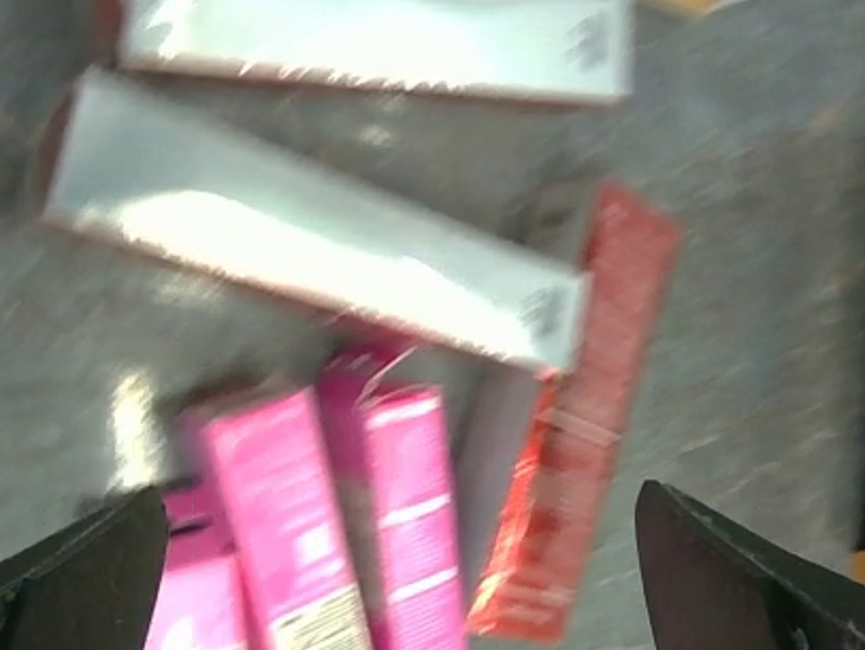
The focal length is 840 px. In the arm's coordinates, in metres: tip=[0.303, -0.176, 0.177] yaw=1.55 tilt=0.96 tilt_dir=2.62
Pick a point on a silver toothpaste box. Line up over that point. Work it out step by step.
Silver toothpaste box: at (137, 171)
Where the gripper would land: (131, 426)
Offset right in the image ~ -0.015 m
Offset up in the image ~ 0.075 m
Image right, in the arm's axes = (cos(yaw), sin(yaw)) = (cos(1.55), sin(1.55)) = (0.021, 1.000)
Image up, in the arm's axes = (-sin(yaw), cos(yaw)) = (-1.000, 0.021)
Move = offset right * image right + offset up * image up = -0.015 * (0.021, 1.000) + 0.075 * (-1.000, 0.021) = (-0.075, -0.013) m
Target = tip + move = (0.303, -0.176) + (-0.075, -0.013) = (0.228, -0.189) m
Length of the move = sqrt((-0.075)**2 + (-0.013)**2) = 0.076 m
Lined up already (within 0.02 m)? 0.076 >= 0.02, so no
